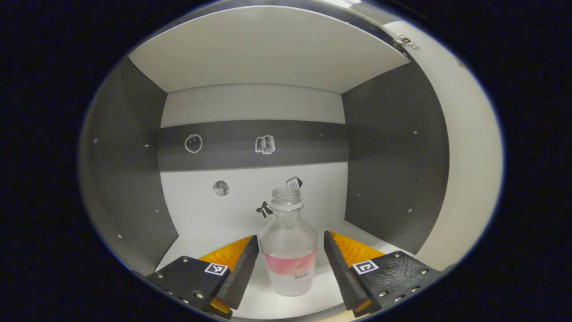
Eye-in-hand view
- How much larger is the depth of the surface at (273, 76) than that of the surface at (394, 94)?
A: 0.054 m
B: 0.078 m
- B
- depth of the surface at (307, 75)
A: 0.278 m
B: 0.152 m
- A
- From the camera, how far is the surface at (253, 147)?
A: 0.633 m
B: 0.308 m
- B
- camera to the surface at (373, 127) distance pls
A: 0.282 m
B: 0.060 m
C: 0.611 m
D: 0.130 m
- A
